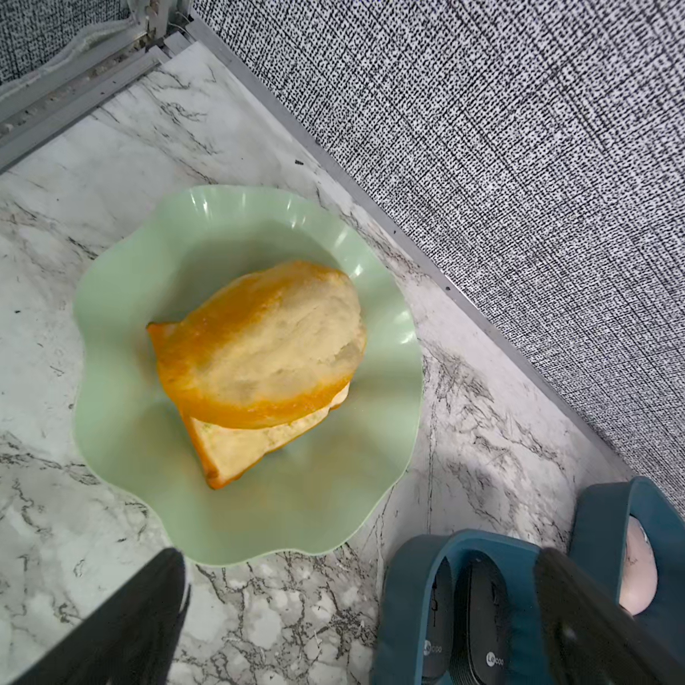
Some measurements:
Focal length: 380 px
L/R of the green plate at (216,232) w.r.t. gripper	Left
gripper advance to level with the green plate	197 mm
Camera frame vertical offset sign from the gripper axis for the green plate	Up
